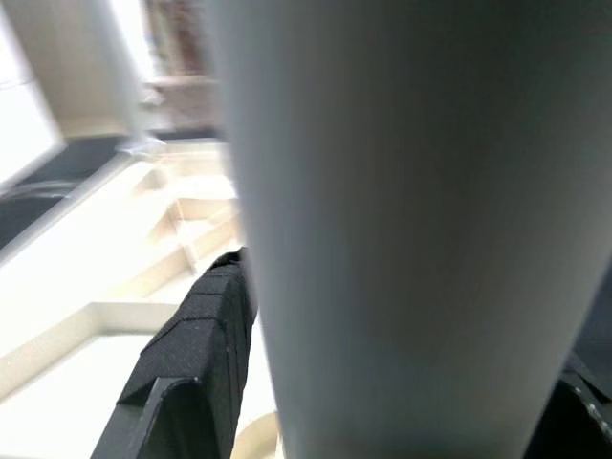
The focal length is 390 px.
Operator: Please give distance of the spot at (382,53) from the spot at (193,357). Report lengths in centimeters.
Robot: roughly 5.2 centimeters
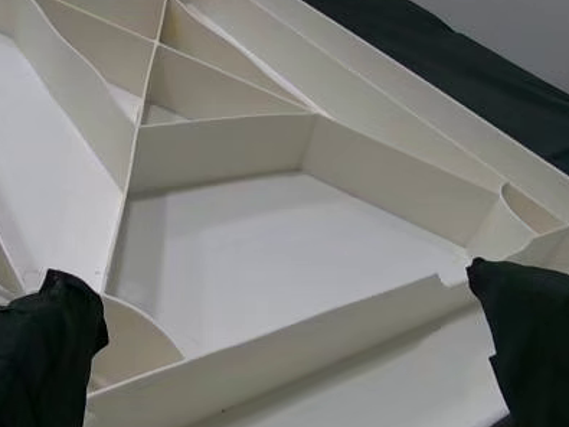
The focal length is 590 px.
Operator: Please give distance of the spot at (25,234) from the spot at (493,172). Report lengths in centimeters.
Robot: roughly 22.2 centimeters
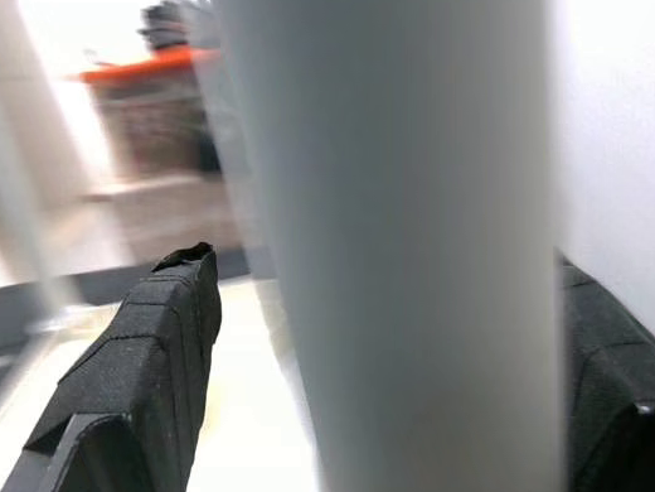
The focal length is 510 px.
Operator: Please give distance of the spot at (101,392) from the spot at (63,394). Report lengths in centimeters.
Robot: roughly 0.6 centimeters
